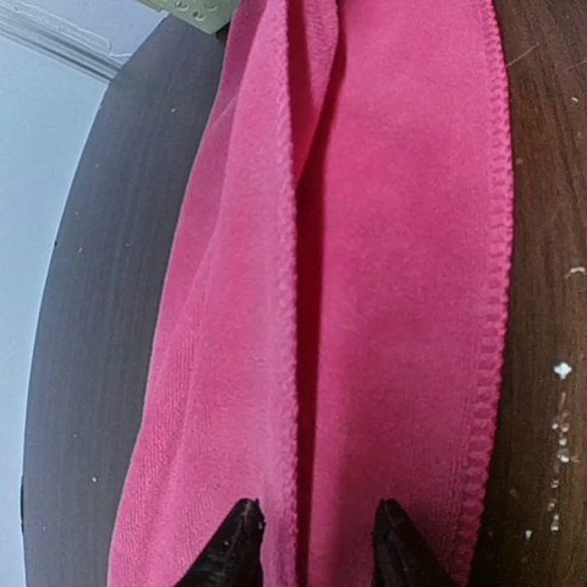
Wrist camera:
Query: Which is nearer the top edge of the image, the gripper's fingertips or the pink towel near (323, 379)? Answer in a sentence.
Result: The pink towel near (323, 379) is closer to the top edge than the gripper's fingertips.
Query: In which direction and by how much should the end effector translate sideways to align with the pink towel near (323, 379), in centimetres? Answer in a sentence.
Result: I need to move sideways to line up with the pink towel, and the move is 0.2cm right.
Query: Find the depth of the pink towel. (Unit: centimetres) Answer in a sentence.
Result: In this image, the depth of the pink towel is roughly 11.4cm.
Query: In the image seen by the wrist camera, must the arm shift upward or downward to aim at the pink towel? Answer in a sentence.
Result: Per the wrist feed, pointing the jaws at the pink towel needs a move up.
